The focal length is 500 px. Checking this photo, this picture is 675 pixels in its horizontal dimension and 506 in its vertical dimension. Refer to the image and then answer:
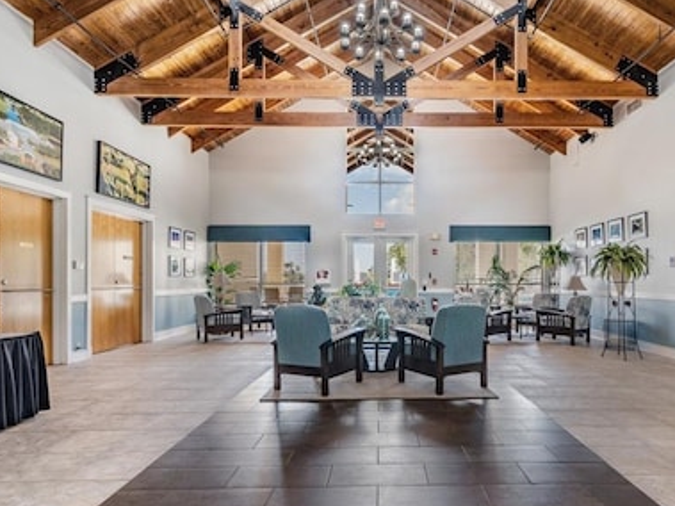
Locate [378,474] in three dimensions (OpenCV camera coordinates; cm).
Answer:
(24, 125, 273)

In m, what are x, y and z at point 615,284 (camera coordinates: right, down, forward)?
(4.32, 0.49, 7.27)

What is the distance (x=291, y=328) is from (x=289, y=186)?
8.06 metres

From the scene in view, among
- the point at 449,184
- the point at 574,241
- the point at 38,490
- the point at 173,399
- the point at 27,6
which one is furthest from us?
the point at 449,184

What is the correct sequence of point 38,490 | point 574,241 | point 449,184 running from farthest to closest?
point 449,184 → point 574,241 → point 38,490

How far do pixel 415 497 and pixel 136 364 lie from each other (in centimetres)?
533

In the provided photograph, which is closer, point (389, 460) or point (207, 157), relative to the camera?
point (389, 460)

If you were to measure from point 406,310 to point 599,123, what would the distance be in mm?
4904

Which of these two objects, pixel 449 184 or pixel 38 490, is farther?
pixel 449 184

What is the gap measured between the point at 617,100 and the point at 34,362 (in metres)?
8.39

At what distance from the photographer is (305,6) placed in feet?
27.8

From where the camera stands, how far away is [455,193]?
11.8 m

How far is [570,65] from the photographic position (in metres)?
8.07

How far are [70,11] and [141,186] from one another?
3198 millimetres

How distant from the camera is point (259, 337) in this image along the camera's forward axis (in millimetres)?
9708

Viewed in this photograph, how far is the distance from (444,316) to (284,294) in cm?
827

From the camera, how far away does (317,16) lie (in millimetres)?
8877

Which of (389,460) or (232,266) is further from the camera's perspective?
(232,266)

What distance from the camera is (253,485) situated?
2688 millimetres

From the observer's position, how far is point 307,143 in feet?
40.1

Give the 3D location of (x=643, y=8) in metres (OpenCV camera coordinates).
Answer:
(3.61, -2.87, 5.63)

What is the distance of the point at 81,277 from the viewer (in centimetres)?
724

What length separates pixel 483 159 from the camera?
462 inches
